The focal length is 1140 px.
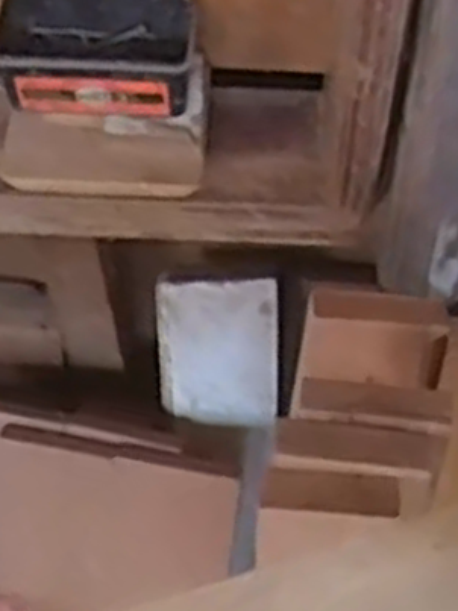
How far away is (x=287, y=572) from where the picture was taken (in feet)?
1.579

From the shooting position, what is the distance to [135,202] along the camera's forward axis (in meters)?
0.860

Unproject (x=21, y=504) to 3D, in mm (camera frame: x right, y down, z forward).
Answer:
(-183, 176, 1051)

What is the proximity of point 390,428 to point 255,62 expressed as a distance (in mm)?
331

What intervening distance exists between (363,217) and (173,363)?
29.4 cm

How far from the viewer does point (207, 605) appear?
0.461m

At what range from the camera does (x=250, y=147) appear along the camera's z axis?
2.885 feet

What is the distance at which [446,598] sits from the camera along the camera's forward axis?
0.493m

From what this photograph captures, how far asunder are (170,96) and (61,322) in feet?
1.081

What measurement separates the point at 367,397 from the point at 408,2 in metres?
0.269

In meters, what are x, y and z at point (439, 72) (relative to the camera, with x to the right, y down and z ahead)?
(0.141, -0.157, 0.747)

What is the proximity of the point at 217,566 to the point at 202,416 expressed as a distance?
13.8 cm

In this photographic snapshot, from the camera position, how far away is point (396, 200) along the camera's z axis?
0.831 metres

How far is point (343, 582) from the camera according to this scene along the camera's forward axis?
19.08 inches

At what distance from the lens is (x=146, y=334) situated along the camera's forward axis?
1134mm

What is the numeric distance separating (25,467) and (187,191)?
336mm

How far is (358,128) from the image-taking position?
2.579 ft

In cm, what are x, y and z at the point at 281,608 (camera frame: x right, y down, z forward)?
(2.2, 12.3, 46.9)
